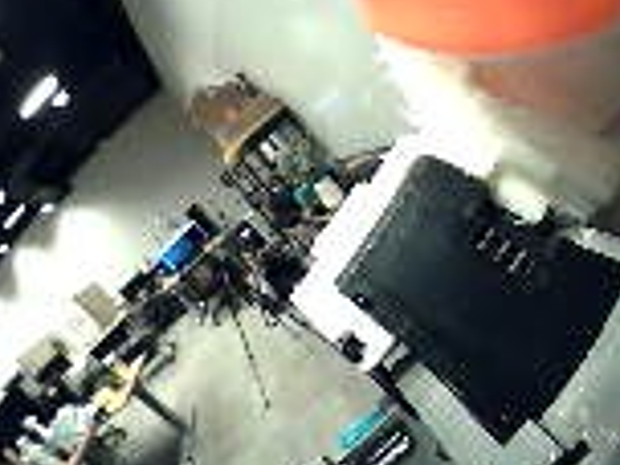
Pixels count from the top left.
**Question:** Tell me: pixel 124,59 or pixel 234,373, which is nearer the camera?
**Answer:** Pixel 234,373

**Question:** Need depth of pixel 59,197 from the camera.
**Answer:** 4.78m

**Question:** How far away does pixel 63,124 sit from the point where this was shot?
**Answer:** 3.85m

